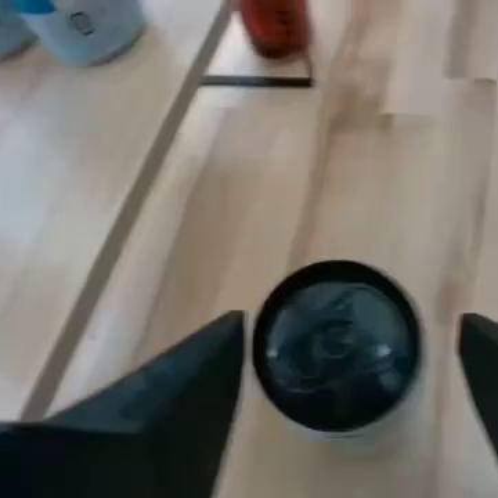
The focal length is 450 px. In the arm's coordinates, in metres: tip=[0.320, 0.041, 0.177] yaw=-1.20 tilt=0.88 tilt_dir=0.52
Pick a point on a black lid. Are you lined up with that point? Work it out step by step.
Black lid: at (338, 324)
Where the gripper would land if lowered straight down: (364, 364)
Offset right in the image: about -0.008 m
Offset up in the image: about 0.013 m
Image right, in the arm's axes = (cos(yaw), sin(yaw)) = (cos(-1.20), sin(-1.20)) = (0.362, -0.932)
Image up, in the arm's axes = (-sin(yaw), cos(yaw)) = (0.932, 0.362)
Move = offset right * image right + offset up * image up = -0.008 * (0.362, -0.932) + 0.013 * (0.932, 0.362) = (0.009, 0.012) m
Target = tip + move = (0.320, 0.041) + (0.009, 0.012) = (0.329, 0.053) m
Distance to move = sqrt(0.009^2 + 0.012^2) = 0.015 m
Lined up (within 0.02 m)? 0.015 < 0.02, so yes
